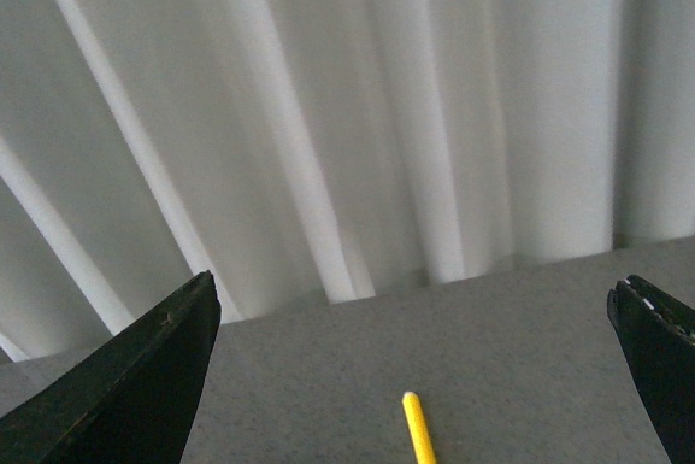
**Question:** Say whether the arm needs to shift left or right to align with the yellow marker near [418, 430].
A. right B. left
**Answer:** A

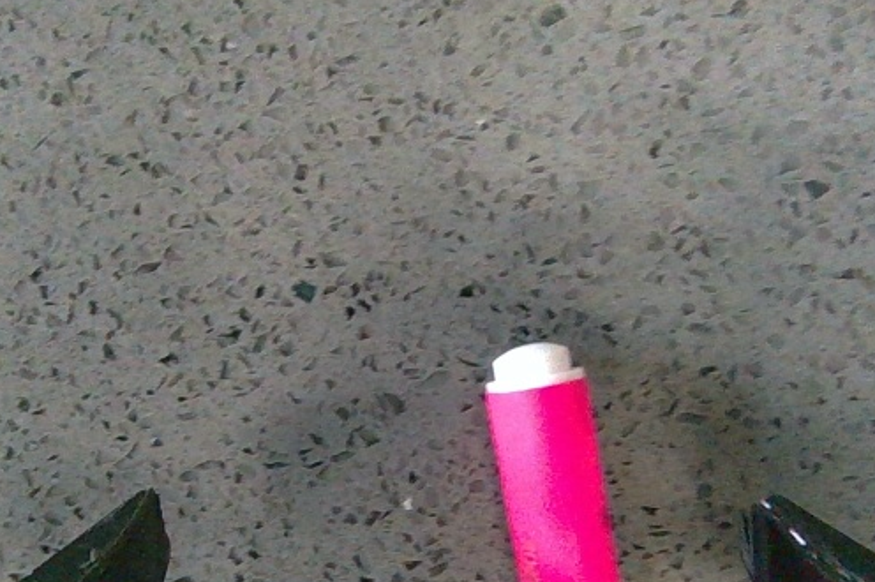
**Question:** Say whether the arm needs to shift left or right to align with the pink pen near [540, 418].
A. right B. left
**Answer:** A

